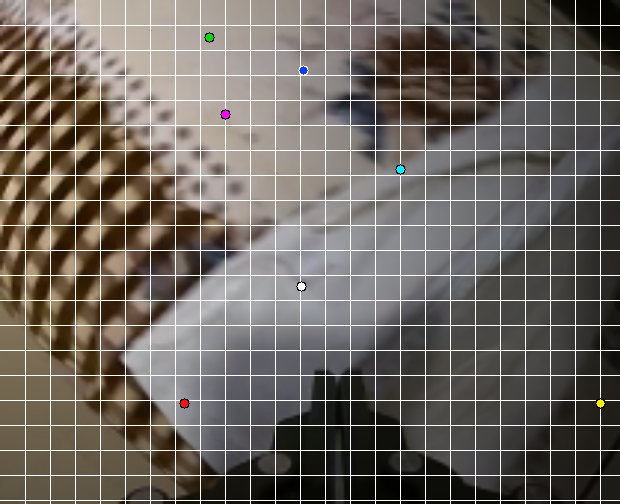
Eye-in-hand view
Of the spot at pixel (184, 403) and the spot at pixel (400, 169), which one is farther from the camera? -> spot at pixel (400, 169)
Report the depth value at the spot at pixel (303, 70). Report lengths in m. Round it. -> 0.31
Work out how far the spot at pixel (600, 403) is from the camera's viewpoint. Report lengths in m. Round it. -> 0.28
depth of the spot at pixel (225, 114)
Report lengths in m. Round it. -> 0.28
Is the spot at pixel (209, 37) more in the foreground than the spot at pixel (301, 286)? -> No
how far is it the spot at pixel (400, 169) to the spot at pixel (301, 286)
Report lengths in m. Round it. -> 0.12
